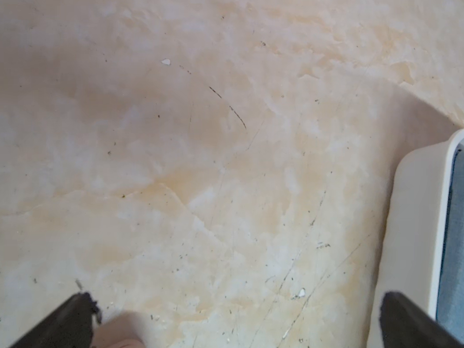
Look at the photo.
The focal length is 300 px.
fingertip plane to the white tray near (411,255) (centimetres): 13.0
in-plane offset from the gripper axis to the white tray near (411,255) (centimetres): 15.8 right, then 11.5 down
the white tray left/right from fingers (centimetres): 15.8 right
